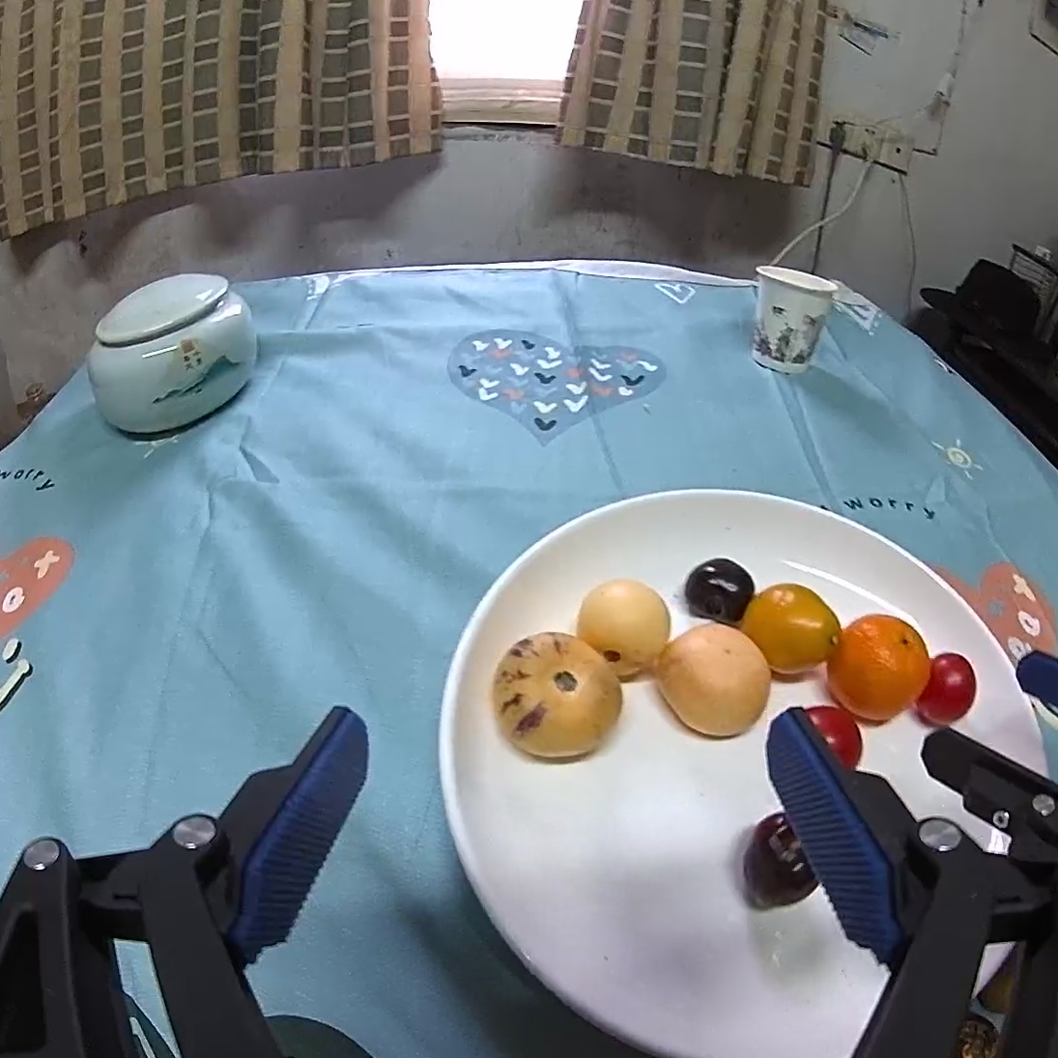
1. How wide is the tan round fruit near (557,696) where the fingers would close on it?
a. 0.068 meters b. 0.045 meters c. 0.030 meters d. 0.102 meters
b
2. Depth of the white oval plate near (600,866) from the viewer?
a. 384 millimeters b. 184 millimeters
b
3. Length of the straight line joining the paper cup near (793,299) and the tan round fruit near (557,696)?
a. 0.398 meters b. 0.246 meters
a
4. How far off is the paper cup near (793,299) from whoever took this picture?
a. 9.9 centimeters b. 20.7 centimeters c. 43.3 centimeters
c
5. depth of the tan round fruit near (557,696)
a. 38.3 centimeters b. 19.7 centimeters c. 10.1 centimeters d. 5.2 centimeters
b
